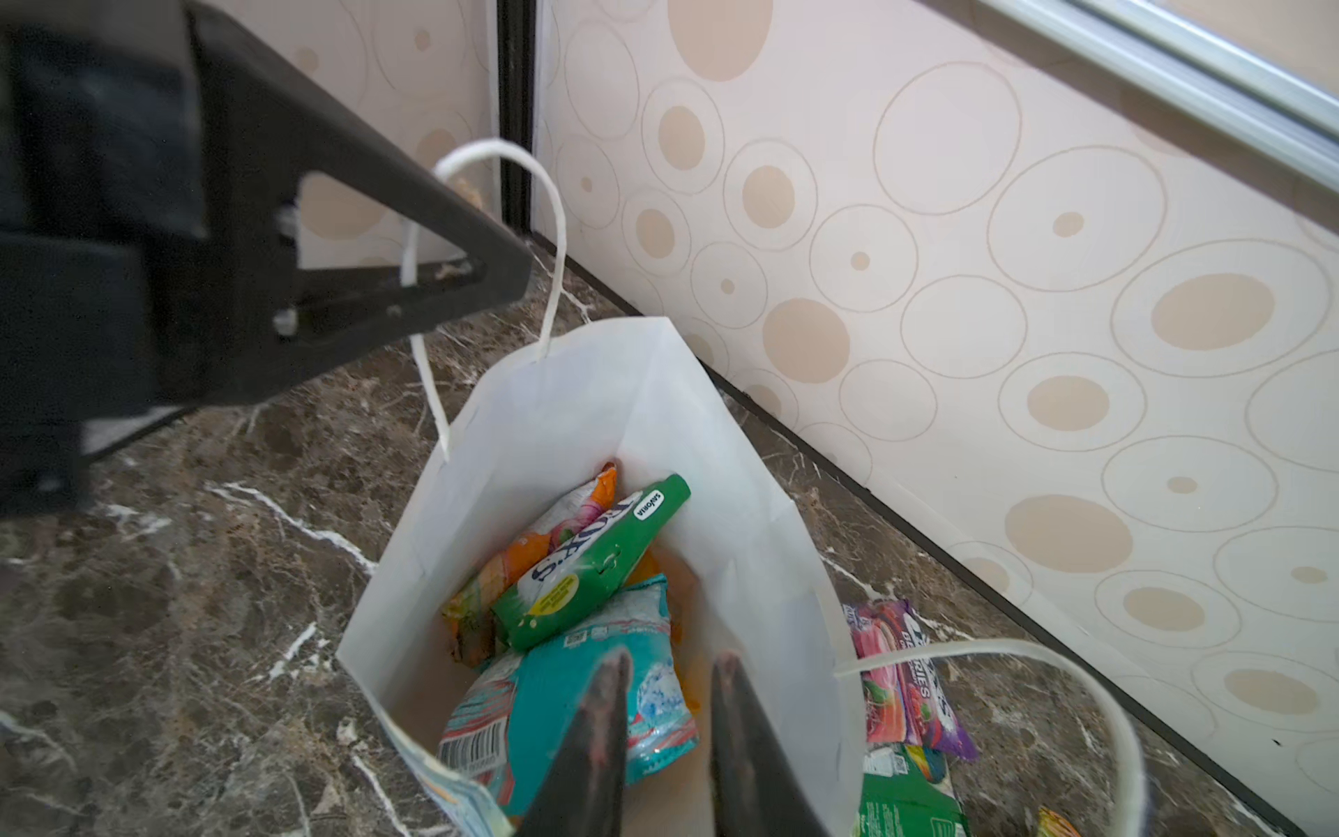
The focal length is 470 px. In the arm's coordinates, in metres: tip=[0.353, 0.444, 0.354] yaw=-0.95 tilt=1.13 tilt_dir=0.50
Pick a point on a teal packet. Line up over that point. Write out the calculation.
Teal packet: pixel (509, 722)
Spot straight below the gripper: (555, 764)
Offset right in the picture: about -0.034 m
Offset up in the picture: about 0.008 m
Picture right, in the arm's axes = (cos(yaw), sin(yaw)) = (cos(-0.95), sin(-0.95)) = (0.582, -0.813)
Picture up, in the arm's axes = (-sin(yaw), cos(yaw)) = (0.813, 0.582)
Move = offset right * picture right + offset up * picture up = -0.034 * (0.582, -0.813) + 0.008 * (0.813, 0.582) = (-0.013, 0.032) m
Goal = tip + move = (0.353, 0.444) + (-0.013, 0.032) = (0.340, 0.476) m
Distance to move = sqrt((-0.013)^2 + 0.032^2) = 0.035 m
Lined up to begin with (within 0.02 m)? 0.035 >= 0.02, so no
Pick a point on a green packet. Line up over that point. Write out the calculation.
Green packet: pixel (583, 573)
Spot straight below the gripper: (555, 764)
Offset right in the picture: about -0.005 m (as if seen from straight overhead; perspective puts the point's pixel right of the landing spot)
Offset up in the picture: about 0.081 m
Picture right, in the arm's axes = (cos(yaw), sin(yaw)) = (cos(-0.95), sin(-0.95)) = (0.582, -0.813)
Picture up, in the arm's axes = (-sin(yaw), cos(yaw)) = (0.813, 0.582)
Move = offset right * picture right + offset up * picture up = -0.005 * (0.582, -0.813) + 0.081 * (0.813, 0.582) = (0.063, 0.051) m
Goal = tip + move = (0.353, 0.444) + (0.063, 0.051) = (0.416, 0.495) m
Distance to move = sqrt(0.063^2 + 0.051^2) = 0.081 m
Lined up to begin with (within 0.02 m)? 0.081 >= 0.02, so no
